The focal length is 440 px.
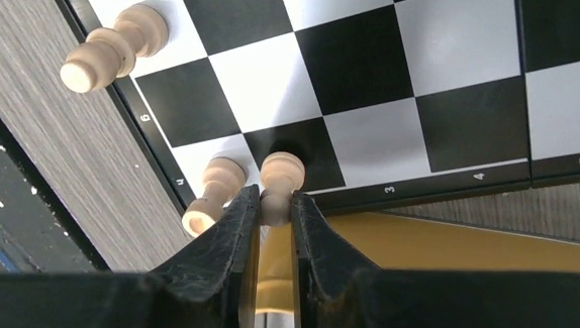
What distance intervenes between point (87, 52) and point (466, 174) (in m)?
0.129

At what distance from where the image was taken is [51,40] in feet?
0.578

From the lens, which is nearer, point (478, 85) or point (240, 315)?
point (240, 315)

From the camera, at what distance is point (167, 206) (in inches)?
8.60

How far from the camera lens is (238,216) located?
114 mm

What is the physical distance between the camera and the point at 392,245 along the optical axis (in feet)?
0.580

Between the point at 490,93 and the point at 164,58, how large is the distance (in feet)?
0.360

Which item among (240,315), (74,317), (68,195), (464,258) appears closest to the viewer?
(74,317)

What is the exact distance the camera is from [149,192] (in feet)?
0.706

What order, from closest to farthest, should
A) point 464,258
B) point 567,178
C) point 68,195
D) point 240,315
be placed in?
point 240,315
point 567,178
point 464,258
point 68,195

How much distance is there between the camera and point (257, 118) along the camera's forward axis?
0.522 ft

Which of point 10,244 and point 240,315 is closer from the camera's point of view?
point 240,315

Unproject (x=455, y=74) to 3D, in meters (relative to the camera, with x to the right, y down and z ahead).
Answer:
(0.052, -0.028, 0.137)

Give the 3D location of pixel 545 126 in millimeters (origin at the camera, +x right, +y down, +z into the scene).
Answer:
(83, -12, 142)

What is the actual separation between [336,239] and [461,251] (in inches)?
3.88

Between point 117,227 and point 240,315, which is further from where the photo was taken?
point 117,227

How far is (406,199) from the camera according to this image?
6.62 inches

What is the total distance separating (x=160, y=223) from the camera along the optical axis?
22.7 centimetres

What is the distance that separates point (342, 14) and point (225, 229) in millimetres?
74

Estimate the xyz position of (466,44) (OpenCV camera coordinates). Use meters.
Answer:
(0.053, -0.036, 0.131)

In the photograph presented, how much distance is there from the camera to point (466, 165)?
0.508 ft

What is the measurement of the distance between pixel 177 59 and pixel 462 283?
0.136 meters

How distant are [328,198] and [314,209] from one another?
0.175 ft
